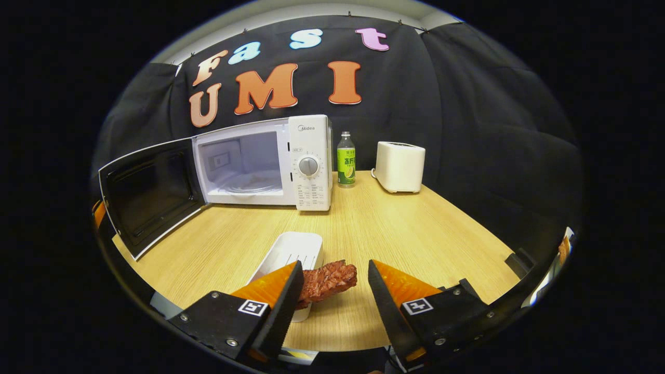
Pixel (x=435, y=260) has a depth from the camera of 21.1 cm.
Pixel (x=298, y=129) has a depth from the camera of 30.6 cm.
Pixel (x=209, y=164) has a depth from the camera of 41.4 cm.
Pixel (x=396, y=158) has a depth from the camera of 43.1 cm.
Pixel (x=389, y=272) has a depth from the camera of 11.2 cm.
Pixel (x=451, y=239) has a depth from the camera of 25.5 cm.
